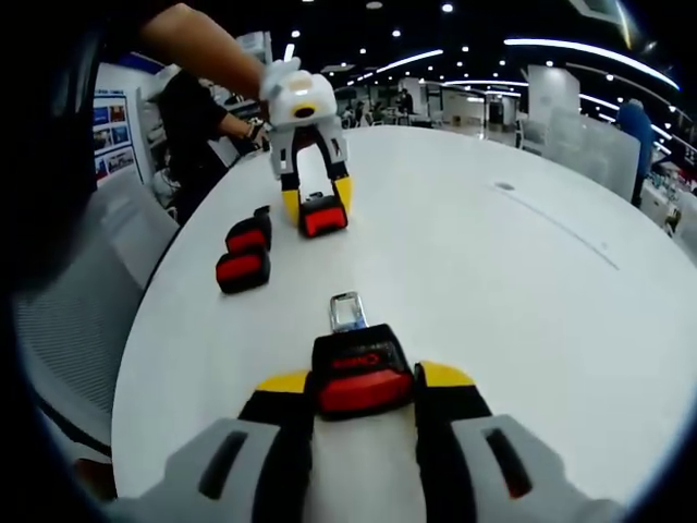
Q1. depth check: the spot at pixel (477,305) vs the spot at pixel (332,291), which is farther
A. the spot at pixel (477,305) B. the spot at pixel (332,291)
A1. B

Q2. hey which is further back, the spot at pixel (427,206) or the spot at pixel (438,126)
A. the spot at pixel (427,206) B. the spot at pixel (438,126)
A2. B

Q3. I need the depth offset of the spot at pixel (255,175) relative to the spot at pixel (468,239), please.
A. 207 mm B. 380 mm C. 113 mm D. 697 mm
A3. B

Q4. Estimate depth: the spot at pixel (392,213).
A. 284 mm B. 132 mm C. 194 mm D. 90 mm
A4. A

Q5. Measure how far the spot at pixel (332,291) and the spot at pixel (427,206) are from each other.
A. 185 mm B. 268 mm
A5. A

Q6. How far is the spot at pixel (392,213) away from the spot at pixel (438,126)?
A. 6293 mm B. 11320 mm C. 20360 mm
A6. A

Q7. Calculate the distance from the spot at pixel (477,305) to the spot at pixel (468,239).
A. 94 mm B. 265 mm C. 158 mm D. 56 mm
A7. A

